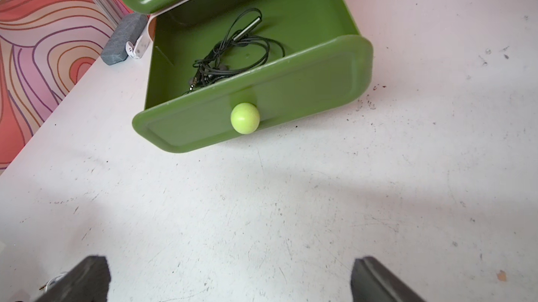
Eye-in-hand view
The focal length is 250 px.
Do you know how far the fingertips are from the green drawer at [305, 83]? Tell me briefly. Close to 0.141 meters.
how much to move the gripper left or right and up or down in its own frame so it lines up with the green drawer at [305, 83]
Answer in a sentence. It's 0.053 meters to the right and 0.029 meters up in the gripper's frame.
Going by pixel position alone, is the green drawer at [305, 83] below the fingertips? No.
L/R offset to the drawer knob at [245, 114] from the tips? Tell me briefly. Looks like 0.007 meters to the right.
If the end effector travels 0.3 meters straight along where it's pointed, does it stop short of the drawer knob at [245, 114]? No.
